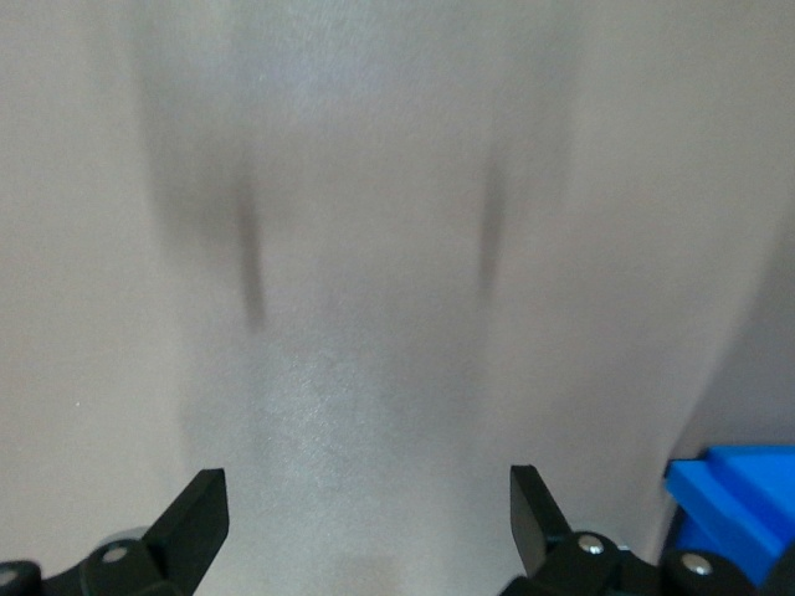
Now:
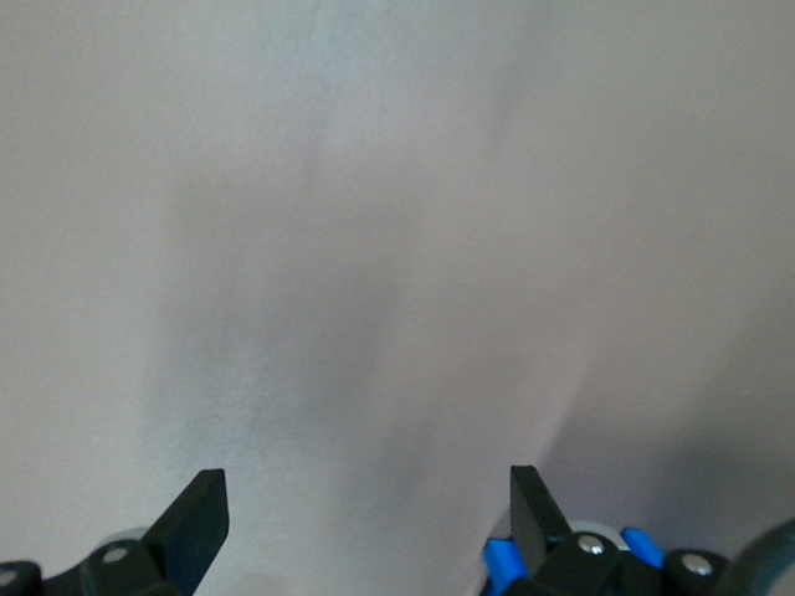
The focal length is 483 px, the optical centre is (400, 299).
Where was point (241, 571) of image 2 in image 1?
[329, 559]
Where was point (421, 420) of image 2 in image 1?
[543, 301]
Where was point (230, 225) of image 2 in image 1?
[174, 19]
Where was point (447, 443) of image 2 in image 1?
[588, 332]
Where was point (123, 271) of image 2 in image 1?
[33, 136]
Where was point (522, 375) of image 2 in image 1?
[691, 200]
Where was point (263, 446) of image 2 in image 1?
[317, 380]
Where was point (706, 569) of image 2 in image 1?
on the gripper
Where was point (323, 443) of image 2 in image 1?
[403, 362]
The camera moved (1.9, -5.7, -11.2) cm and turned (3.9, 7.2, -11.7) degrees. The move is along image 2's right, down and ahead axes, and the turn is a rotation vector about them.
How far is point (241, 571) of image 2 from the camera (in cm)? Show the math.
Same point in image 1: (329, 559)
Lens distortion: small
With the camera's turn undone = (329, 559) rotated by (-3.9, -7.2, 11.7) degrees = (202, 585)
Parallax in x = 202 - 241 = -39 px
Pixels from centre = 202 - 400 = -198 px
Depth = (focal length * move right - pixels from centre * move ahead) / parallax = (483 * 1.9 - (-198) * (-11.2)) / (-39) = (917.7 - 2217.6) / (-39) = -1299.9 / (-39) = 33.3 cm
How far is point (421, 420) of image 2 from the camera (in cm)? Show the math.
Same point in image 1: (543, 301)
Lens distortion: small
With the camera's turn undone = (543, 301) rotated by (-3.9, -7.2, 11.7) degrees = (473, 355)
Parallax in y = 355 - 420 = -65 px
Pixels from centre = 355 - 299 = 56 px
Depth = (focal length * move down - pixels from centre * move ahead) / parallax = (483 * (-5.7) - 56 * (-11.2)) / (-65) = (-2753.1 - (-627.2)) / (-65) = -2125.9 / (-65) = 32.7 cm
